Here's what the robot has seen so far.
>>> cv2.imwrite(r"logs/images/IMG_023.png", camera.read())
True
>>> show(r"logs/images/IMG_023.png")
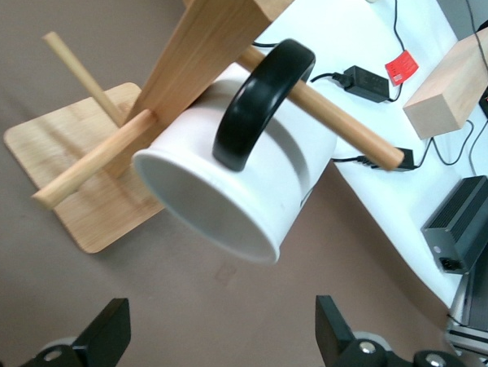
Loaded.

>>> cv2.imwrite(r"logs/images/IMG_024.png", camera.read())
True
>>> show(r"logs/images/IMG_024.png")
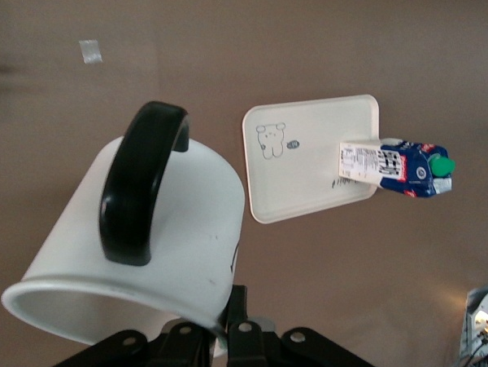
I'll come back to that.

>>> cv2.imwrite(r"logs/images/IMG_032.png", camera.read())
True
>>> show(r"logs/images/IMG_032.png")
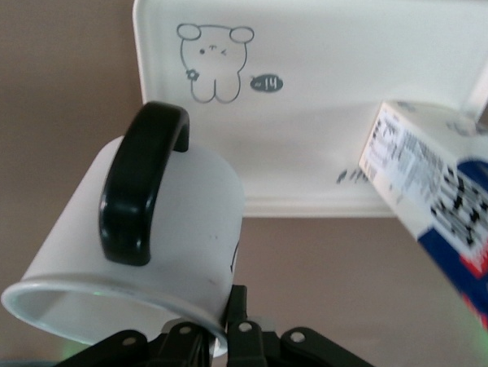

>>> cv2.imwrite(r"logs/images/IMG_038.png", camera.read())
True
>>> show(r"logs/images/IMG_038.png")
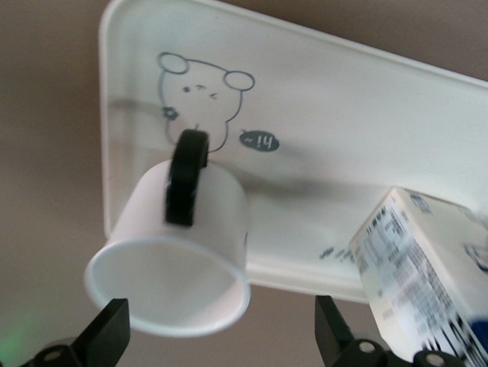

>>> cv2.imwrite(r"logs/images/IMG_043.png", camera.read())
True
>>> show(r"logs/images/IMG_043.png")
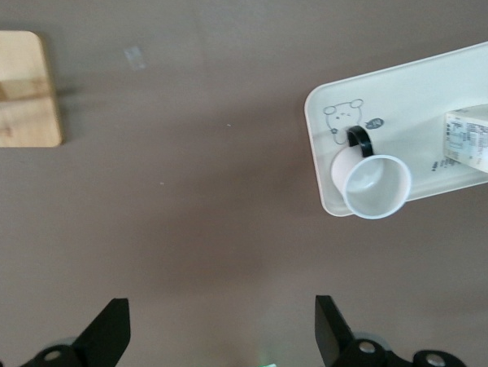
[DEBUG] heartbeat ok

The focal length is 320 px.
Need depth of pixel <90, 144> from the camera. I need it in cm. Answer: 48.8 cm
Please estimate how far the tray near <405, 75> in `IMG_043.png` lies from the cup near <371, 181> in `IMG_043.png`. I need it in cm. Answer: 16.7 cm
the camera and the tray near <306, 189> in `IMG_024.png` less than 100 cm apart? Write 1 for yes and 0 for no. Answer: 1
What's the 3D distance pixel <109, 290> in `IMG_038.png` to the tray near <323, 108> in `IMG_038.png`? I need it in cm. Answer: 17.8 cm
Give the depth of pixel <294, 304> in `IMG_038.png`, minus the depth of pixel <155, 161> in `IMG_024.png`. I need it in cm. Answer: 23.2 cm
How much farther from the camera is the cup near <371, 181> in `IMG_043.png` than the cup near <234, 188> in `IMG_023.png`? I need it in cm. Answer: 38.0 cm
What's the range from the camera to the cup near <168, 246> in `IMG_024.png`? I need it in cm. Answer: 11.7 cm
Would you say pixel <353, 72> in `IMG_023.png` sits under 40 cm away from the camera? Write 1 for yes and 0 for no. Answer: 0
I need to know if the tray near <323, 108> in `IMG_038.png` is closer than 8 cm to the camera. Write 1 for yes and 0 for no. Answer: 0
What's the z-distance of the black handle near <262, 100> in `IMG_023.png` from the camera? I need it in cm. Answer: 11.9 cm
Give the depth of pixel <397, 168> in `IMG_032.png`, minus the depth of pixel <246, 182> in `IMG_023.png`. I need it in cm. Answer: 12.2 cm
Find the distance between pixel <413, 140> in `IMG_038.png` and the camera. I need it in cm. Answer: 21.3 cm
